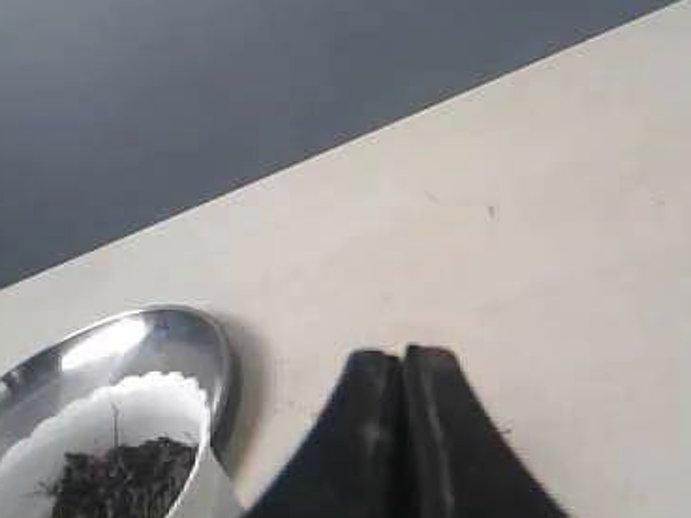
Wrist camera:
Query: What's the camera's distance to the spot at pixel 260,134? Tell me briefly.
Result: Roughly 0.957 m.
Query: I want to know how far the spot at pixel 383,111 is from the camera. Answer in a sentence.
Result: Its depth is about 0.927 m.
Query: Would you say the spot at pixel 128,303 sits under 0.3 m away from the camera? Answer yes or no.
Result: no
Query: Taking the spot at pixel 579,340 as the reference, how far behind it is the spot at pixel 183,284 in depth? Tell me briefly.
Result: Roughly 0.244 m.
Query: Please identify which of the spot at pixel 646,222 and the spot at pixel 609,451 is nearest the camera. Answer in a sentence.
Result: The spot at pixel 609,451 is closer.
